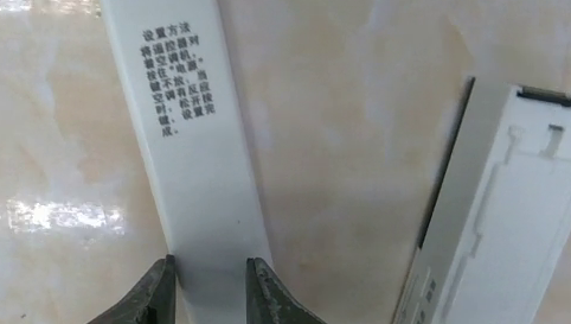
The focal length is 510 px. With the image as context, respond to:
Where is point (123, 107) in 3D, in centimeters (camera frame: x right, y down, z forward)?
(-4.4, -1.5, 13.5)

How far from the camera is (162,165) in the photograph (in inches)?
5.37

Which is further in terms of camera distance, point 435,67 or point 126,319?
point 435,67

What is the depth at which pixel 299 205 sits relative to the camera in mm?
151

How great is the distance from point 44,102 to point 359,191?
9.1 cm

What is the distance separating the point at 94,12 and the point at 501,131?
0.343 ft

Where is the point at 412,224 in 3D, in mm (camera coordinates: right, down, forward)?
(38, 19, 158)

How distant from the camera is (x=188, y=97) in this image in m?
0.133

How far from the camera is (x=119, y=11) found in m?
0.125

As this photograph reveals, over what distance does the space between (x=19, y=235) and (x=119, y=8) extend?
0.070 meters

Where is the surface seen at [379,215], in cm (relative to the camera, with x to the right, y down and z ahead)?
(2.7, 1.6, 15.5)

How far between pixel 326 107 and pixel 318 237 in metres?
0.039

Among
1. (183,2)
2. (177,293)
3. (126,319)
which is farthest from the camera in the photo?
(177,293)

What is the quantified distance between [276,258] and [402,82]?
6.1 centimetres

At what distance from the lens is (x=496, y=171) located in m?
0.131

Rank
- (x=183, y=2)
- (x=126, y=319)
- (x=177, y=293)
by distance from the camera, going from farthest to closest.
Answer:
1. (x=177, y=293)
2. (x=183, y=2)
3. (x=126, y=319)

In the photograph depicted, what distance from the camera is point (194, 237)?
14.4cm

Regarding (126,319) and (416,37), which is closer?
(126,319)

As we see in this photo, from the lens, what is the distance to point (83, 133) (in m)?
0.135

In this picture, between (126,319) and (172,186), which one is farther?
(172,186)

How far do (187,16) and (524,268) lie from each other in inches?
4.26

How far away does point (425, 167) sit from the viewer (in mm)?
154

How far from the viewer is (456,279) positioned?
0.455ft
